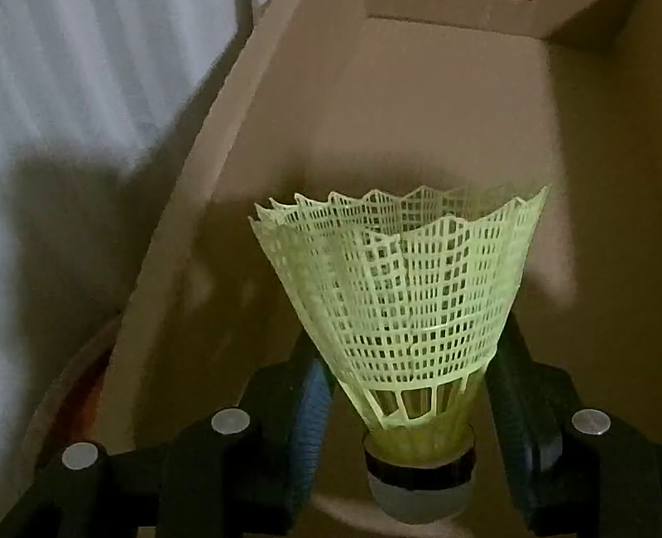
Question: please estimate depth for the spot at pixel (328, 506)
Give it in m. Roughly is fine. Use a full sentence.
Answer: The range from the camera to the spot at pixel (328, 506) is 0.19 m.

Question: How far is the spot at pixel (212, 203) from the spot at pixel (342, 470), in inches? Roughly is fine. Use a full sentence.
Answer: Measured point to point, the spot at pixel (212, 203) and the spot at pixel (342, 470) are 5 in apart.

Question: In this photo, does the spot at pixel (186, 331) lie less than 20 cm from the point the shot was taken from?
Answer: yes

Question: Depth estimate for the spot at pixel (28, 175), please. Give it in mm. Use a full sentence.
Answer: The range from the camera to the spot at pixel (28, 175) is 254 mm.

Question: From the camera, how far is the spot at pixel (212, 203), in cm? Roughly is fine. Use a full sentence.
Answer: From the viewpoint of this photo, the spot at pixel (212, 203) is 17 cm away.

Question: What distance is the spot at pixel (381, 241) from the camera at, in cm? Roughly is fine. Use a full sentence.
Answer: The camera is separated from the spot at pixel (381, 241) by 9 cm.

